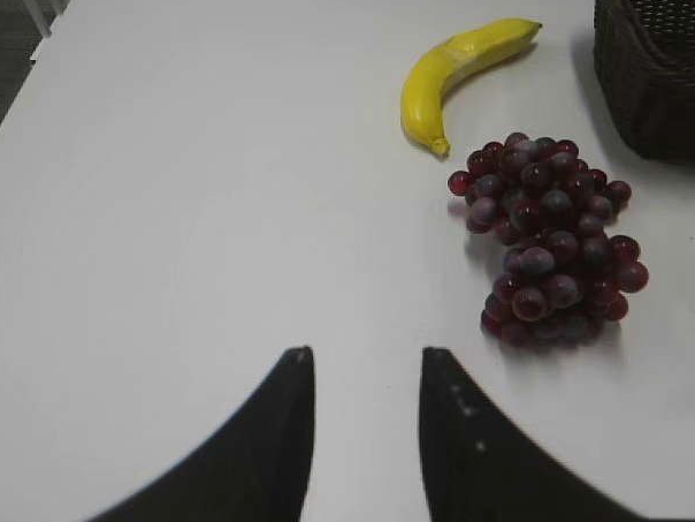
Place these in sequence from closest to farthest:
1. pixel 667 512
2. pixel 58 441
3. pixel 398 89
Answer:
pixel 667 512, pixel 58 441, pixel 398 89

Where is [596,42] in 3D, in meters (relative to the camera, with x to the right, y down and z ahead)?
(0.211, -0.186, 0.474)

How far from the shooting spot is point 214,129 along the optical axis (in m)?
0.477

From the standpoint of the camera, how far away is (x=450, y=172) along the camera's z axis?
0.432 metres

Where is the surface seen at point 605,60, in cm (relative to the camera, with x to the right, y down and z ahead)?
(20.7, -16.1, 44.8)

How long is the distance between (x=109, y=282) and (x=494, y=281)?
25.8 centimetres

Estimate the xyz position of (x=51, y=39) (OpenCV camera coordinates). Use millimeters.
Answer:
(-298, -223, 569)

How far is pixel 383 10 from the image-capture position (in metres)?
0.560

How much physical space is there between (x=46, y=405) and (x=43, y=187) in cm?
18.7

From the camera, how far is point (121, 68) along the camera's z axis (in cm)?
53.4

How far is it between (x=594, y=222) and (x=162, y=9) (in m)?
0.487

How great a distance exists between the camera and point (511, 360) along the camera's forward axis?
0.340m

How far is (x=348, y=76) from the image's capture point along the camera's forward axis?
0.506m

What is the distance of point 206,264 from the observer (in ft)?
1.307

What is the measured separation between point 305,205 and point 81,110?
23.8cm

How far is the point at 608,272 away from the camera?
0.315 m

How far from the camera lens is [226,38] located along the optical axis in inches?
21.65

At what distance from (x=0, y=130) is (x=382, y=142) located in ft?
1.086

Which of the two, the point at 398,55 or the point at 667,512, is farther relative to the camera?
the point at 398,55

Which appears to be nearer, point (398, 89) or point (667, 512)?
point (667, 512)

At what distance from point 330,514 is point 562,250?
0.188 metres

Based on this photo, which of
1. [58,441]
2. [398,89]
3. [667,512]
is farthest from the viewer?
[398,89]
